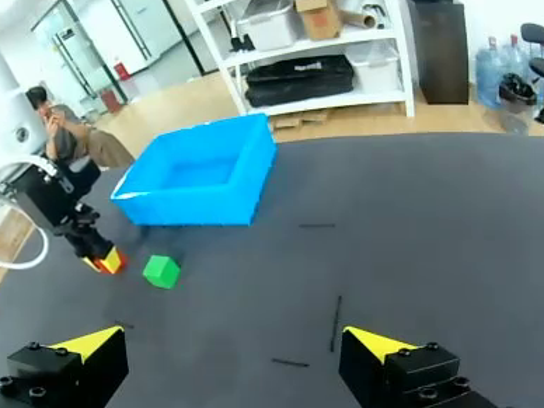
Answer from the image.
Between the spot at pixel x=44, y=46 and the spot at pixel x=370, y=104, the one that comes first in depth is the spot at pixel x=370, y=104.
The range from the camera to the spot at pixel x=379, y=187 is 36 centimeters.
Comparing the spot at pixel x=424, y=369 and the spot at pixel x=474, y=73, the more distant object is the spot at pixel x=474, y=73.
In this image, the spot at pixel x=90, y=73 is behind the spot at pixel x=442, y=384 by roughly 344 centimeters.
Measured in 3D, the distance from the spot at pixel x=424, y=369 to the spot at pixel x=370, y=104 is 204 centimeters.
